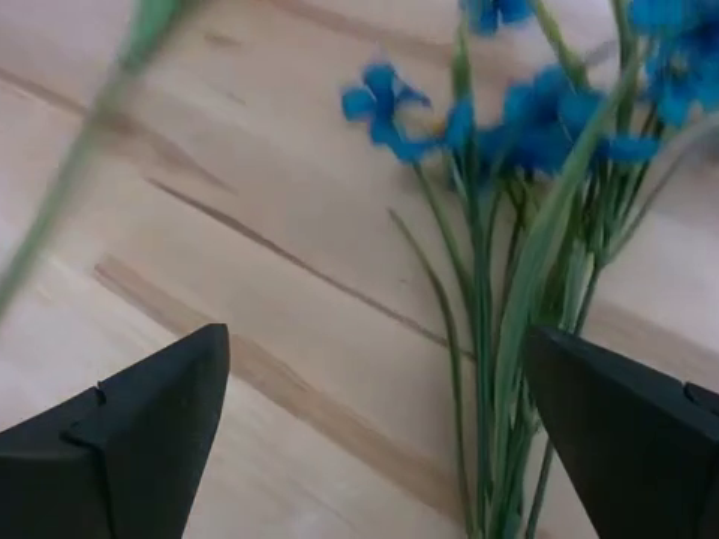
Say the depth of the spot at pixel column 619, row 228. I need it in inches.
6.6 inches
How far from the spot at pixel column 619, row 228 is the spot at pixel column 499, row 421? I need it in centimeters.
8.0 centimeters
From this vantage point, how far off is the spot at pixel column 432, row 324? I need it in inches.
6.4 inches
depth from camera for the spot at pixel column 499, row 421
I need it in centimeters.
14.2 centimeters
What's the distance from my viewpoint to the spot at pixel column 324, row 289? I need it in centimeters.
16.9 centimeters
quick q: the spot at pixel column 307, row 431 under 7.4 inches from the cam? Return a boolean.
true
